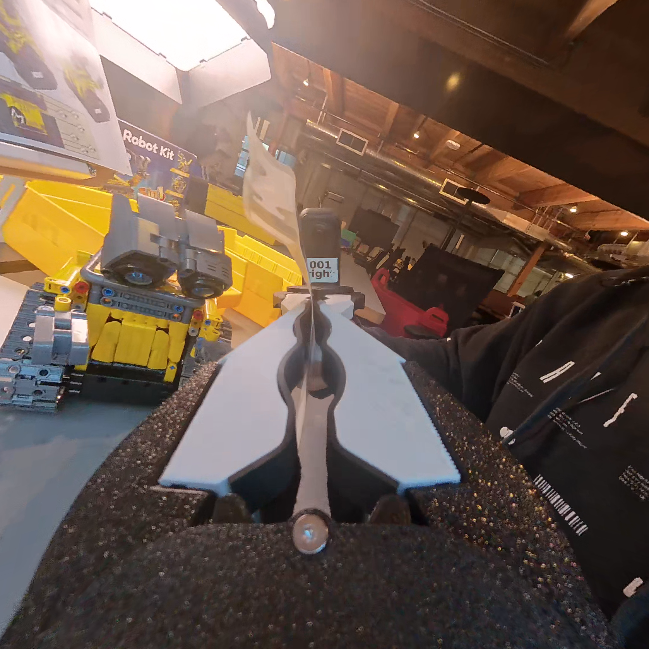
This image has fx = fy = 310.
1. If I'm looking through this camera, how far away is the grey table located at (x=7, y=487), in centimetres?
Approximately 17.7 cm.
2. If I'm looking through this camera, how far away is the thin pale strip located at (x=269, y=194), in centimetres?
Approximately 11.8 cm.
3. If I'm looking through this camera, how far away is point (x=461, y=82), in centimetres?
Approximately 345.1 cm.
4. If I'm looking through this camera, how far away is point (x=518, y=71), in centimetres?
Approximately 330.5 cm.
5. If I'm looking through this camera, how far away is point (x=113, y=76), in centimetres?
Approximately 57.3 cm.
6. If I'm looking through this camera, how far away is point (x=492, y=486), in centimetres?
Approximately 6.3 cm.
